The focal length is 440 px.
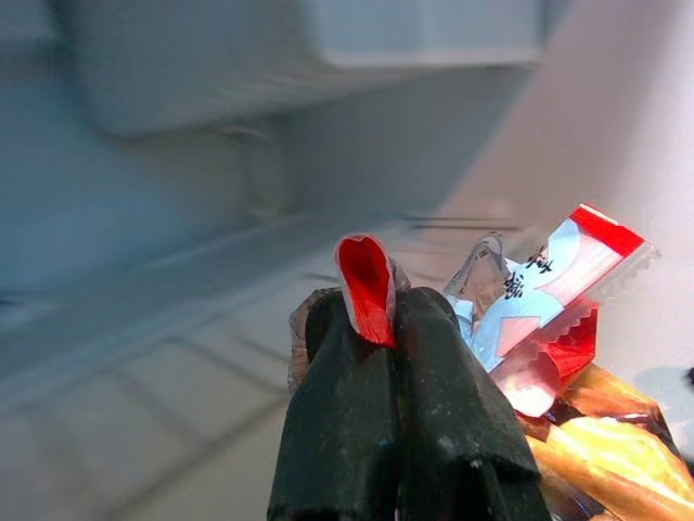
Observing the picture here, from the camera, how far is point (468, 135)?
0.981 feet

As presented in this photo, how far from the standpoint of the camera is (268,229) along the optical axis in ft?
1.31

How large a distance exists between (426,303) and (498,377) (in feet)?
0.09

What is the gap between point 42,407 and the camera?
183 mm

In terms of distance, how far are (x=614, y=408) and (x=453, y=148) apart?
243 millimetres

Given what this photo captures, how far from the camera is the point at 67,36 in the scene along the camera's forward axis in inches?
10.66

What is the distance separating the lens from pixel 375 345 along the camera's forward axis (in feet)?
0.23

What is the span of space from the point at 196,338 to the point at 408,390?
0.19 meters

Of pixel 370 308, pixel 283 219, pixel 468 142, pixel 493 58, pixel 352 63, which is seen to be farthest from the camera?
pixel 283 219

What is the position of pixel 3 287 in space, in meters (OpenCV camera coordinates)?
(-0.227, 0.018, 0.286)

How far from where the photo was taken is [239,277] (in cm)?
29.6

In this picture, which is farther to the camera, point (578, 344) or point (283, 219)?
point (283, 219)

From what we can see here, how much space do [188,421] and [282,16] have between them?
0.468ft

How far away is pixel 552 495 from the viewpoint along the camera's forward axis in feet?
0.26

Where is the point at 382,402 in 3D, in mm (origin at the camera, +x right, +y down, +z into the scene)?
(4, 20, 61)

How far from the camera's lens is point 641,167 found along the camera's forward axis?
9.54 inches

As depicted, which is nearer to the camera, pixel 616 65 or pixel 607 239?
pixel 607 239

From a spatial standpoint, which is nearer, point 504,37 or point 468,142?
point 504,37

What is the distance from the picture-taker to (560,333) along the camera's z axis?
9.5 cm

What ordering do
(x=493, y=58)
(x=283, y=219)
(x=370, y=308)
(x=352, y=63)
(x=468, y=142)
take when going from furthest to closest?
(x=283, y=219) → (x=468, y=142) → (x=493, y=58) → (x=352, y=63) → (x=370, y=308)

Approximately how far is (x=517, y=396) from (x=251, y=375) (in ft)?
0.42

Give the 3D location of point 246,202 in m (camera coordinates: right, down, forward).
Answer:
(-0.096, -0.052, 0.404)

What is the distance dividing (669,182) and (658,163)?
1.2 cm
